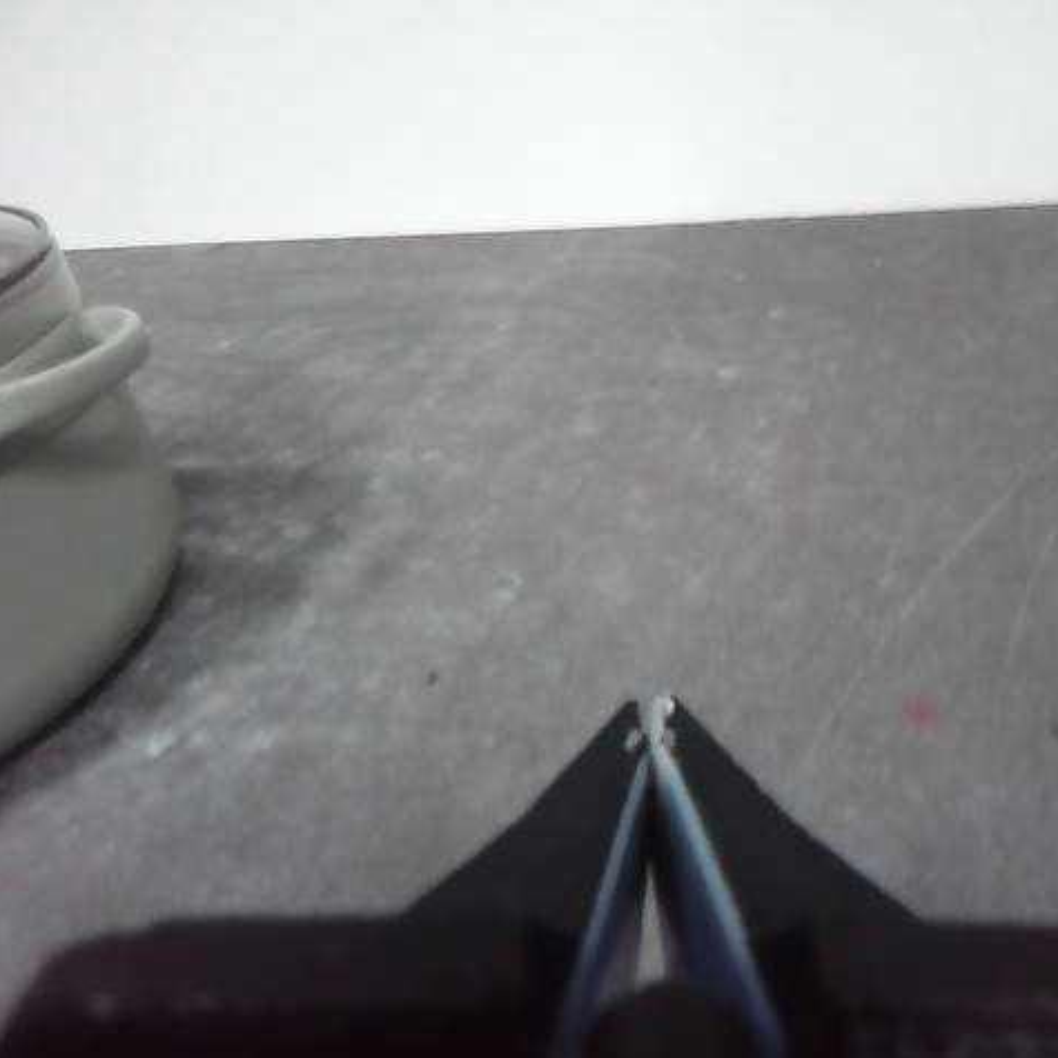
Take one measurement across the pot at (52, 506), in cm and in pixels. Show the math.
Real size ≈ 15.6 cm
Edges: (50, 234), (50, 716)
Size in pixels = 716 − 234 = 482 px
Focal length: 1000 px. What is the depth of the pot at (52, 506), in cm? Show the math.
Distance from the camera = focal length × real size ÷ size in pixels = 1000 × 15.6 ÷ 482 = 32.4 cm
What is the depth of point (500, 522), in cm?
41.8
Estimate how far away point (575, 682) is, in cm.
32.8
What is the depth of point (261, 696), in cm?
33.9
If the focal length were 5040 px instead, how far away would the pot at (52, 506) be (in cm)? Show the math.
Distance from the camera = focal length × real size ÷ size in pixels = 5040 × 15.6 ÷ 482 = 163.1 cm
